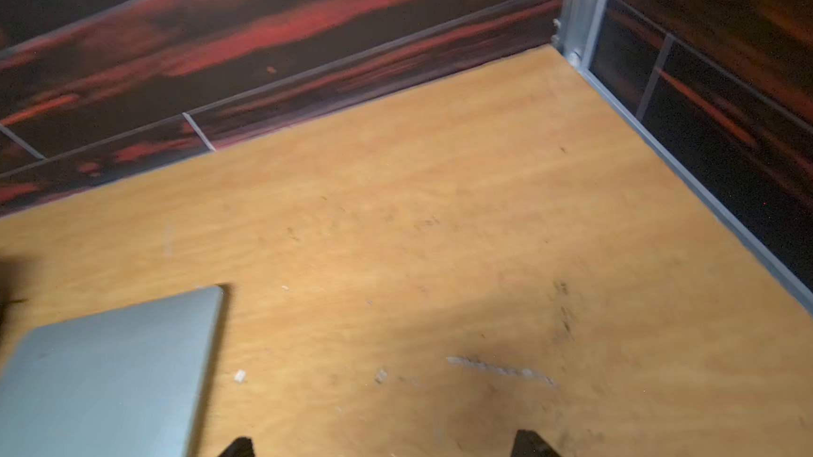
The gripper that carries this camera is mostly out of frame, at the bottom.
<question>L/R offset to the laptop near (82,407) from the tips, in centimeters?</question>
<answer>23.6cm to the left</answer>
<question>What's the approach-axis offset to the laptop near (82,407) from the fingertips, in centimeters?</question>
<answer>About 12.0cm</answer>
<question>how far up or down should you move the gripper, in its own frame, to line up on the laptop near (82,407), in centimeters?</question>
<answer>11.8cm down</answer>
